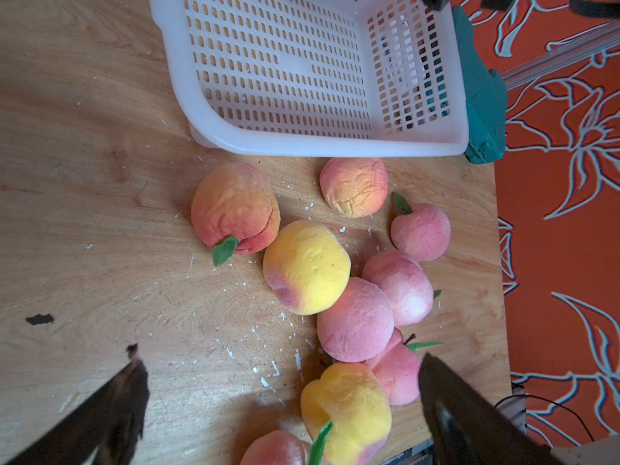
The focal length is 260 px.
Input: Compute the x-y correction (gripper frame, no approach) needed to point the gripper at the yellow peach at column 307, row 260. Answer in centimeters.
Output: To line the gripper up with the yellow peach at column 307, row 260 in its own frame, it should move 2.7 cm to the right and 3.2 cm down.
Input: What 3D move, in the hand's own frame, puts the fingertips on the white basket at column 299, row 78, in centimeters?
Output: In gripper coordinates, the offset from the fingertips to the white basket at column 299, row 78 is 3.1 cm to the right, 9.4 cm up and 28.8 cm forward.
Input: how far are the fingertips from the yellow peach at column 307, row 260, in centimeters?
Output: I'd put it at 12.3 cm.
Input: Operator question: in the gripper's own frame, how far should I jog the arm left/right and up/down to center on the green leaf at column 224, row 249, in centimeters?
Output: In the gripper's frame, pointing the fingers straight at the green leaf at column 224, row 249 calls for a shift of 3.8 cm to the left and 2.0 cm down.
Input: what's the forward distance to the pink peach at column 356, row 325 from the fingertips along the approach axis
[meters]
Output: Still 0.110 m.
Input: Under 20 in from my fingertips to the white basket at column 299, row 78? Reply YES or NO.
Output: YES
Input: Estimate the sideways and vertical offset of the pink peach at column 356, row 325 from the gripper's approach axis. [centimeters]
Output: The sideways and vertical offset from the gripper's axis to the pink peach at column 356, row 325 is 7.5 cm to the right and 9.4 cm down.
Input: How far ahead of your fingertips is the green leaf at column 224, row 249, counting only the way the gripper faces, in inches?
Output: 4.4 in ahead.
